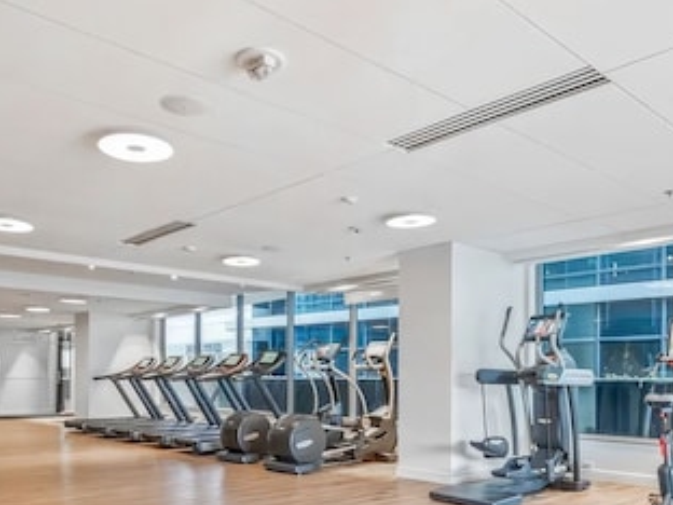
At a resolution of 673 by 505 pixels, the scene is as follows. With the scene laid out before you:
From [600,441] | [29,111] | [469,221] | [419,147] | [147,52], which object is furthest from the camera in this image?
[600,441]

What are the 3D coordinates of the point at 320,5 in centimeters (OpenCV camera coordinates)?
(-8, -96, 263)

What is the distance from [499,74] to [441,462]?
16.1 feet

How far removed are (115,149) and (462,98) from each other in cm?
209

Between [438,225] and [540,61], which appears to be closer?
[540,61]

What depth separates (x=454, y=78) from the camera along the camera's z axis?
3352 millimetres

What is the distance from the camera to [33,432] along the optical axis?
11.3 meters

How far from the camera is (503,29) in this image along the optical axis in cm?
291

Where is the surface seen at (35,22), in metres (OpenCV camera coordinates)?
(-1.24, -0.95, 2.59)

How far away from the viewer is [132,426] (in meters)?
10.6

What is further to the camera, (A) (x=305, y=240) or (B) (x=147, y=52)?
(A) (x=305, y=240)

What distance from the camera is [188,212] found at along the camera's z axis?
5839 mm

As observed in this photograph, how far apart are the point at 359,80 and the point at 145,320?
11.9 meters

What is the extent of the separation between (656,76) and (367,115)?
1381mm

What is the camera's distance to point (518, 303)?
836 centimetres

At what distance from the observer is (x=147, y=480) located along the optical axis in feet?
22.1

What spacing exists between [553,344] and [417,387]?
1498mm

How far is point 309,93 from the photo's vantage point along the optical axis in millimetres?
3422

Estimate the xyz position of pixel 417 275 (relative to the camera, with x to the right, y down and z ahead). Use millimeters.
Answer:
(884, 279, 7674)

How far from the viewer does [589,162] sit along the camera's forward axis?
4808mm

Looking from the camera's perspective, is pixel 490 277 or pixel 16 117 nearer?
pixel 16 117

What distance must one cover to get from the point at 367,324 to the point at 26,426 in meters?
7.55

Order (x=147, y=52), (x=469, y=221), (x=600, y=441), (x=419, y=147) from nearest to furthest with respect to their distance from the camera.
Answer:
(x=147, y=52) → (x=419, y=147) → (x=469, y=221) → (x=600, y=441)
